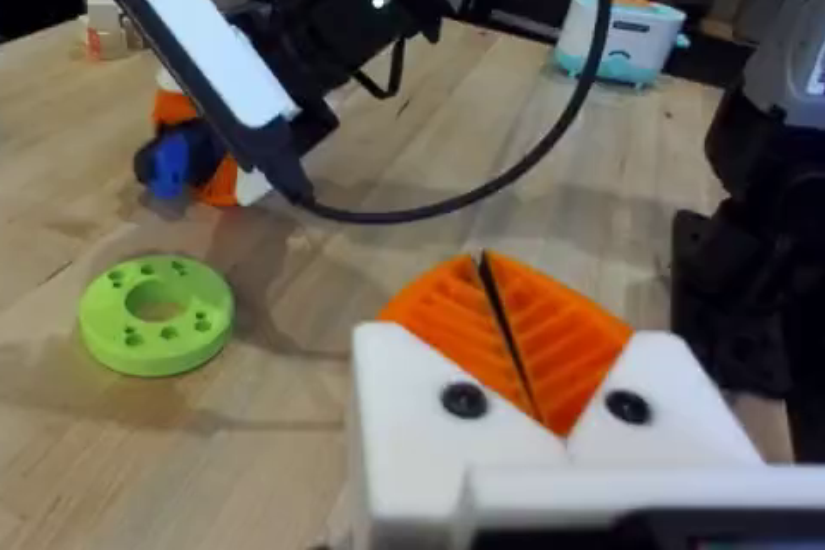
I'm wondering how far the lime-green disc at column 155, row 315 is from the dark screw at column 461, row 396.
29.7 centimeters.
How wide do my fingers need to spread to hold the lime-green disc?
8.6 centimeters.
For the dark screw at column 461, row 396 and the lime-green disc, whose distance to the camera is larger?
The lime-green disc.
